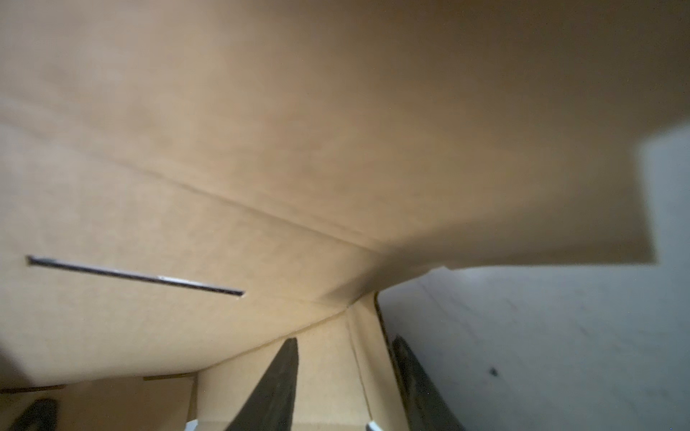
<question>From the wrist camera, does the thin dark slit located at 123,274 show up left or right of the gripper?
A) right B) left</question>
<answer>B)</answer>
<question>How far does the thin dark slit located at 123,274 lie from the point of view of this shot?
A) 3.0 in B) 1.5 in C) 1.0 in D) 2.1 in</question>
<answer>A)</answer>
